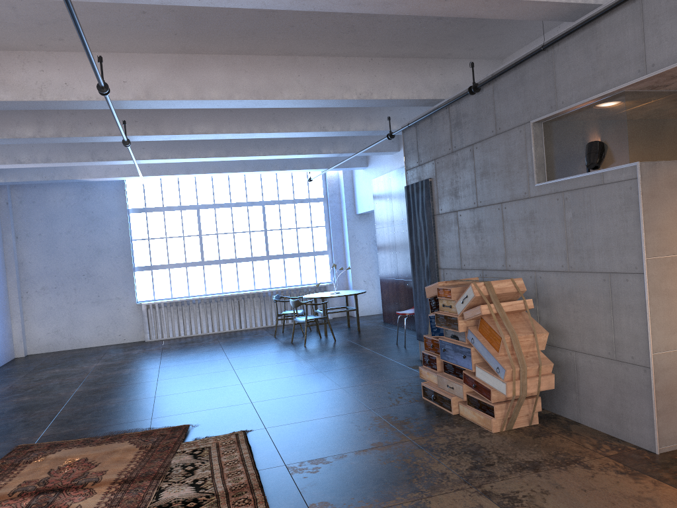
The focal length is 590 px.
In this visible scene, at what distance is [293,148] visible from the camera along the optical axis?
10640 mm

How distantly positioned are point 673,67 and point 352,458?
145 inches

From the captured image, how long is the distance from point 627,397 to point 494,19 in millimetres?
4020

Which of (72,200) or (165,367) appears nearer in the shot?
(165,367)

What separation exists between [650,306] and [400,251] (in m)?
7.47

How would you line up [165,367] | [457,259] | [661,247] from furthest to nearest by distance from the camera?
[165,367]
[457,259]
[661,247]

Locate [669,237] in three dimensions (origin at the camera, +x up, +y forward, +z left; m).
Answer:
(0.21, 4.32, -2.26)

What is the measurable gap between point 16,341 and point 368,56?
32.3 ft

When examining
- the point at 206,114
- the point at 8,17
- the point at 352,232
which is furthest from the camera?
the point at 352,232

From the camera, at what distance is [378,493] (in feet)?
13.2

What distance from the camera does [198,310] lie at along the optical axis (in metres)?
13.4

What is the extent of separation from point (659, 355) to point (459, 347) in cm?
181

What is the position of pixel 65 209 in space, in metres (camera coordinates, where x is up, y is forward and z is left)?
(1.25, 12.72, 6.48)

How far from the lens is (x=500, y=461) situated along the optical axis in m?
4.42

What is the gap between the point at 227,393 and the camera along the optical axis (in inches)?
290

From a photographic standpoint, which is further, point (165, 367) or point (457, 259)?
point (165, 367)

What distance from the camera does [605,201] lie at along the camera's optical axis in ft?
15.0

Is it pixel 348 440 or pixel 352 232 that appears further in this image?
pixel 352 232

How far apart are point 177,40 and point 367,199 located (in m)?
7.68

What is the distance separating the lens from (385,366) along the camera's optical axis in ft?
26.9

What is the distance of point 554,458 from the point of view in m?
4.39

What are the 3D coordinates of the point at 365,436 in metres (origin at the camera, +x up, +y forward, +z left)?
(-1.52, 5.27, -0.02)

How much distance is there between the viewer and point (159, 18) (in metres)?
5.44
